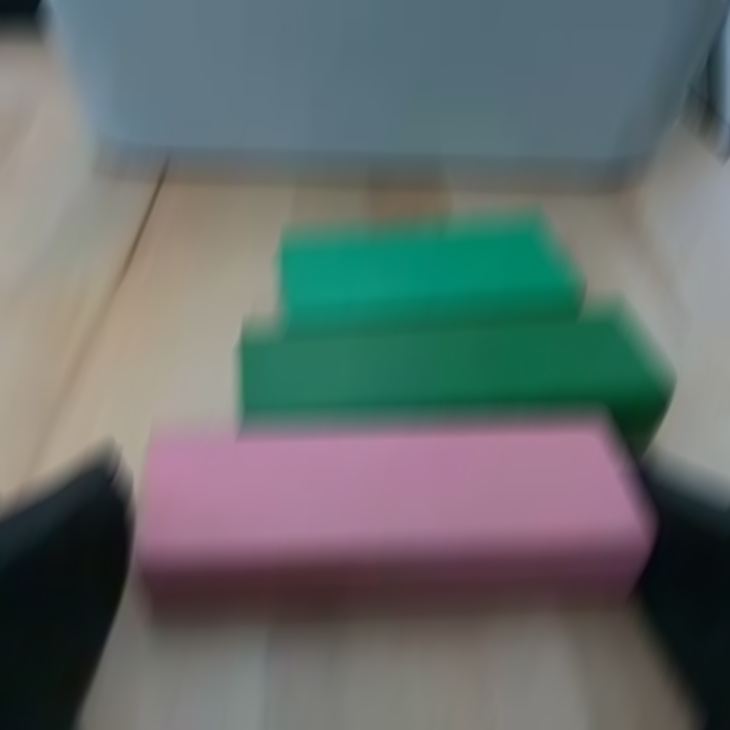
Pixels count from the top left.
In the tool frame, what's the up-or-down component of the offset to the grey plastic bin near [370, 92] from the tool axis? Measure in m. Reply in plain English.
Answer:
The grey plastic bin near [370, 92] is 0.066 m up.
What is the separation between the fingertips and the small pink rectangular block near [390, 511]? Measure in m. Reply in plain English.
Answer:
The fingertips are 0.015 m from the small pink rectangular block near [390, 511].
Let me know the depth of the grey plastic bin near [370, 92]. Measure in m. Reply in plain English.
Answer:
0.176 m or so.
